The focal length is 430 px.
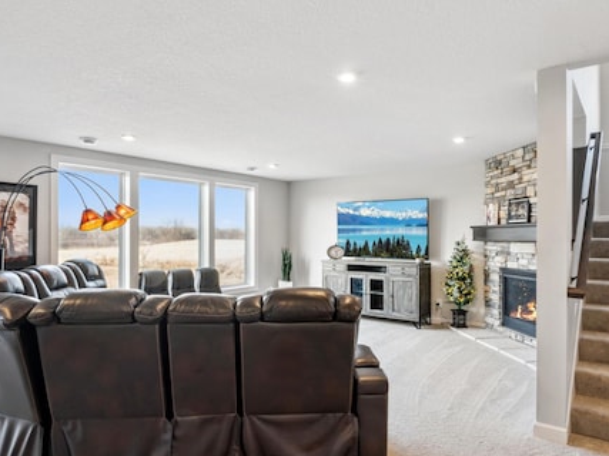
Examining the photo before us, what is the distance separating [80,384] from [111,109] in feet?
8.05

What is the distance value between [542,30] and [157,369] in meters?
2.67

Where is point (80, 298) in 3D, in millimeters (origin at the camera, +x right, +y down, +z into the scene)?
(-1092, 340, 2217)

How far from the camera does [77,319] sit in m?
2.19

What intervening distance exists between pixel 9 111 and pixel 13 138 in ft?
4.44

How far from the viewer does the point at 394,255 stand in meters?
7.24

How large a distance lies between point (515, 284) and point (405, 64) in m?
3.99

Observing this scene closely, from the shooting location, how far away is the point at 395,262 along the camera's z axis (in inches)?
271

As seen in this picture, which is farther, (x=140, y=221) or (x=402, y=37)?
(x=140, y=221)

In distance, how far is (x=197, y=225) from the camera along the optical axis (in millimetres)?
7360

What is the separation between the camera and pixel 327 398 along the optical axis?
7.59ft

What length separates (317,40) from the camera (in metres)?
2.38

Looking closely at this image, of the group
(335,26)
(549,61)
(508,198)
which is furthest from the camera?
(508,198)

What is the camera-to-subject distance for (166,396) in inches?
91.9

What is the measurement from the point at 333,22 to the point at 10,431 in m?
2.71

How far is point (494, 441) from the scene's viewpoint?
290cm

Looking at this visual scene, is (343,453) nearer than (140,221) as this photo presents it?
Yes

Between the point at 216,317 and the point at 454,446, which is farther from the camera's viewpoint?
the point at 454,446

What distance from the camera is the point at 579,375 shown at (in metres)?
3.08

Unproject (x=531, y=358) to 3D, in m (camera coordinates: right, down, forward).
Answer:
(2.46, 1.40, 4.67)

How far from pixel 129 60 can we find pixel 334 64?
130 centimetres

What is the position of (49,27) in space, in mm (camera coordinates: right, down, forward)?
(-1337, -1058, 2295)

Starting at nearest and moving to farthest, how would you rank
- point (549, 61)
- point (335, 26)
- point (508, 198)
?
point (335, 26) → point (549, 61) → point (508, 198)
